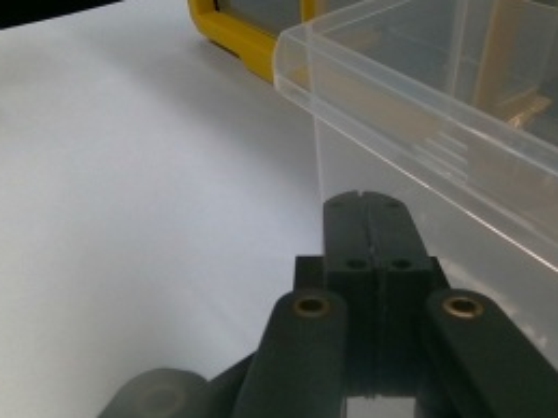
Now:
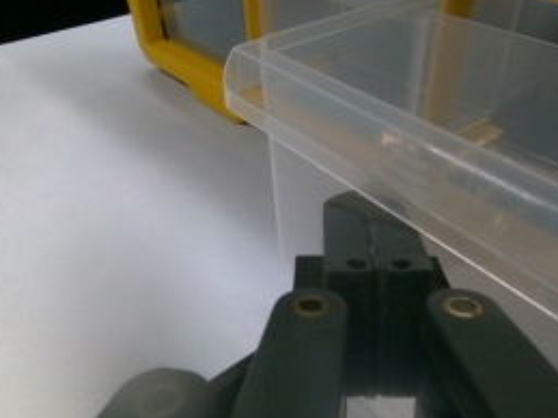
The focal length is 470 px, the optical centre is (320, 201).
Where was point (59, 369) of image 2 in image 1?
[130, 309]
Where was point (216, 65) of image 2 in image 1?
[266, 36]
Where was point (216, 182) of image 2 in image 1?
[268, 147]
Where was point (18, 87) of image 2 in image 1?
[78, 56]
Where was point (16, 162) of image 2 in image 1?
[81, 126]
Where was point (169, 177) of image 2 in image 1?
[223, 142]
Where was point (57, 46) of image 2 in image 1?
[112, 18]
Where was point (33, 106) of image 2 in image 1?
[93, 74]
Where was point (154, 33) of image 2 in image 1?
[205, 5]
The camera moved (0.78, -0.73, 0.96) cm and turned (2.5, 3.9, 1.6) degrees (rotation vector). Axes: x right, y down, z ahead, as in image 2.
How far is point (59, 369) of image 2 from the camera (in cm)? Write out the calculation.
Match in image 1: (130, 309)
Lens distortion: small
Without the rotation = (130, 309) rotated by (-2.5, -3.9, -1.6) degrees = (93, 340)
Shift in x = 93 - 59 = 34 px
Pixels from centre = 93 - 320 = -227 px
Depth = (focal length * move right - pixels from centre * move ahead) / shift = (470 * 0.78 - (-227) * 0.96) / 34 = (366.6 - (-217.92)) / 34 = 584.52 / 34 = 17.2 cm
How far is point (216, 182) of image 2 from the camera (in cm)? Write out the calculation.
Match in image 1: (268, 147)
Lens distortion: small
Without the rotation = (268, 147) rotated by (-2.5, -3.9, -1.6) degrees = (234, 169)
Shift in x = 234 - 216 = 18 px
Pixels from centre = 234 - 320 = -86 px
Depth = (focal length * move right - pixels from centre * move ahead) / shift = (470 * 0.78 - (-86) * 0.96) / 18 = (366.6 - (-82.56)) / 18 = 449.16 / 18 = 25.0 cm
